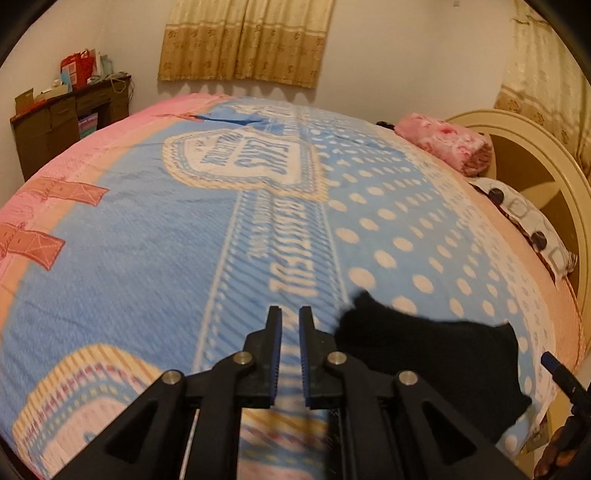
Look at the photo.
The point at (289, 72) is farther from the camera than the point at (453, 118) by 0.39 m.
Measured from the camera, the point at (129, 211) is 0.25 m away.
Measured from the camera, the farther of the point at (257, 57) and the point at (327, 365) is the point at (257, 57).
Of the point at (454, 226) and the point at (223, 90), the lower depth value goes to the point at (454, 226).
